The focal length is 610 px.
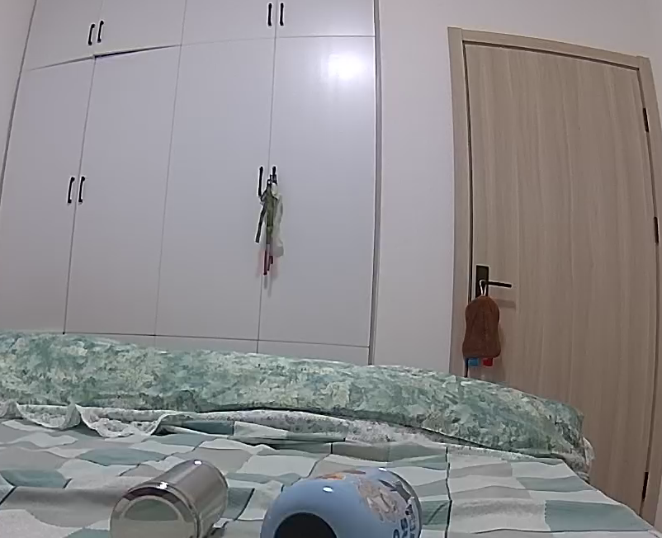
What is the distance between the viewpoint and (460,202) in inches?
94.24

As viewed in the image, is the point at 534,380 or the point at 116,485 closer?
the point at 116,485

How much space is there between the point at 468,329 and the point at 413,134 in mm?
810

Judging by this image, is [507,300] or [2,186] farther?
[2,186]

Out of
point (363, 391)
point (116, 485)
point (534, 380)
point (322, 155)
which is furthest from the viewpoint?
point (322, 155)

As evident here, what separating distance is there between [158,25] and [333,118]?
976 mm

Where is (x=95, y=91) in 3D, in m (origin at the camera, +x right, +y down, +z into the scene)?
(-1.044, -0.879, 2.654)

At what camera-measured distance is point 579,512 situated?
1.813 ft

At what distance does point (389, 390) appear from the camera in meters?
1.14

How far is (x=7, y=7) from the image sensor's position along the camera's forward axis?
260.2cm

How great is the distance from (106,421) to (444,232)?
1.63 m

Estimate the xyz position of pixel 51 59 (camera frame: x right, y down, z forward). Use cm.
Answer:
(-130.8, -111.6, 272.6)

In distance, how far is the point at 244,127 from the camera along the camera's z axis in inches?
99.75

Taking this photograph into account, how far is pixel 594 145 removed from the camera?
2.40 meters

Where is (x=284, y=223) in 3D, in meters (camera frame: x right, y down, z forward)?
(-0.180, -0.183, 2.438)

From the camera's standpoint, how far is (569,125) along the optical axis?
2420 millimetres

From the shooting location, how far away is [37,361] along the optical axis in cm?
132.6

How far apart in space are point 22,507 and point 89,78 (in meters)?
2.62

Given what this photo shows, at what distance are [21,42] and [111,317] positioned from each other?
1.60 m

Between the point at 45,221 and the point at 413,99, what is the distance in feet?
5.50

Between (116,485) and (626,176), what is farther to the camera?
(626,176)

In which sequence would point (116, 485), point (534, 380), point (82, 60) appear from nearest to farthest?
point (116, 485) → point (534, 380) → point (82, 60)

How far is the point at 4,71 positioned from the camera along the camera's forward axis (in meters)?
2.62
